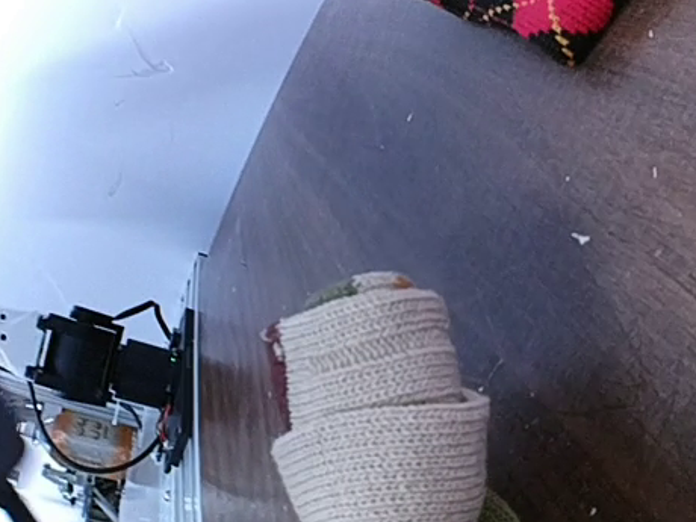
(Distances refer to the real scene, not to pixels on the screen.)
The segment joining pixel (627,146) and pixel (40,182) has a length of 67 centimetres.
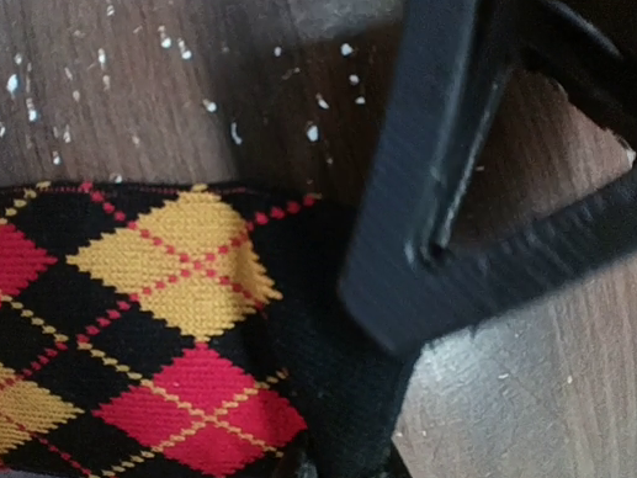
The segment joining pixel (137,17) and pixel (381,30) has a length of 6 centimetres.
